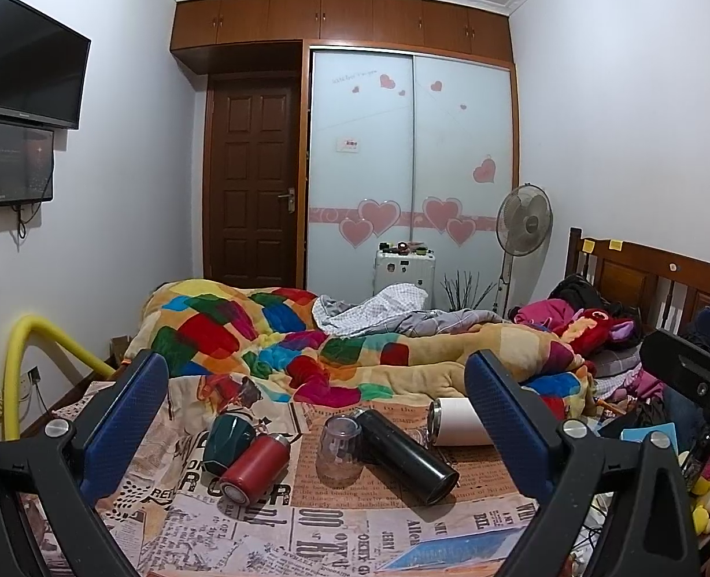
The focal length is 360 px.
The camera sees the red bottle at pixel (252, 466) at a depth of 0.43 meters.
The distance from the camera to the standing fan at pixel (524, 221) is 1.87 meters.
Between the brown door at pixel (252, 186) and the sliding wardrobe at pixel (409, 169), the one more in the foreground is the sliding wardrobe.
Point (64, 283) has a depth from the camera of 1.20 meters.
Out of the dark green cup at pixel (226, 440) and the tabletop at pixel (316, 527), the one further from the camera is the dark green cup.
